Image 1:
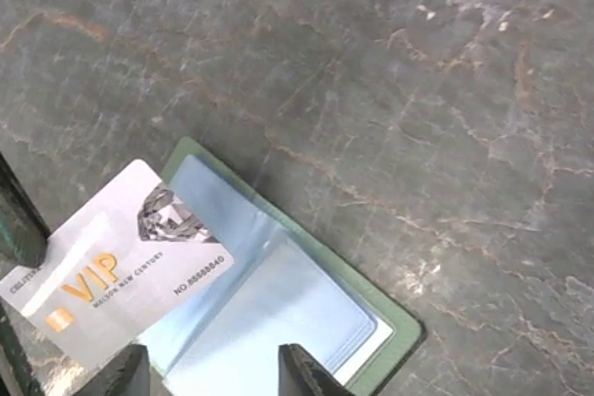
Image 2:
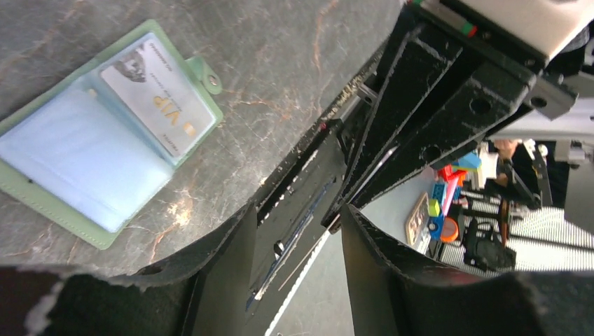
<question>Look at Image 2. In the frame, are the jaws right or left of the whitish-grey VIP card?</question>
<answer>Right.</answer>
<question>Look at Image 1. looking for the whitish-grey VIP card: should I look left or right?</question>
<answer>Left.</answer>
